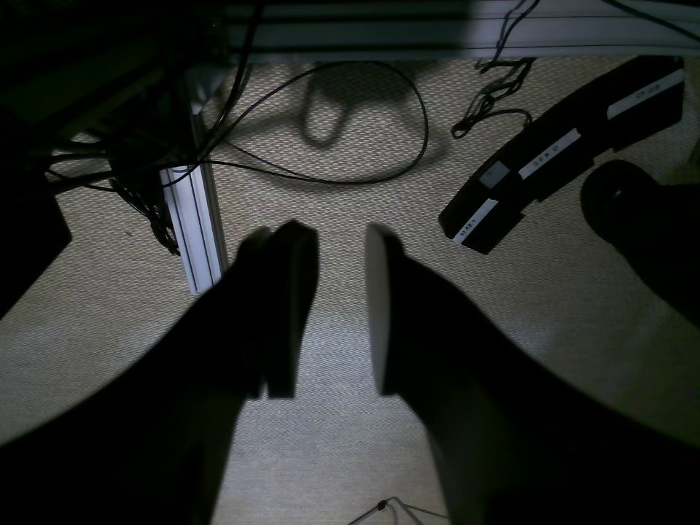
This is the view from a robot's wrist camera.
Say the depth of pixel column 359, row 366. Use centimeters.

Approximately 100.3cm

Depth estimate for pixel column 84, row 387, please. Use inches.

Approximately 37.9in

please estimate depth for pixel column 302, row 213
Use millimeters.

Approximately 798mm

